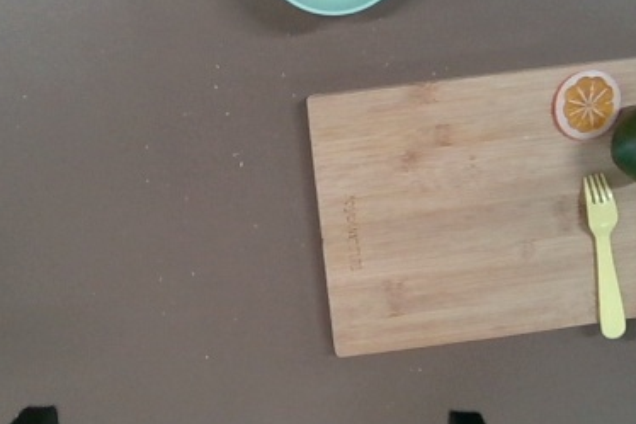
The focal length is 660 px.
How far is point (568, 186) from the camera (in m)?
0.570
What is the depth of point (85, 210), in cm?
56.9
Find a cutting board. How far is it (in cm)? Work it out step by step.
Location: (453, 213)
Edges: (499, 75), (529, 330)
Apparent size = √((529 - 499)² + (330 - 75)²) = 257 px
Physical size ≈ 23.6 cm
Distance = focal length · physical size / apparent size = 660 · 23.6 / 257 = 60.6 cm
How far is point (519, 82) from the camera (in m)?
0.545
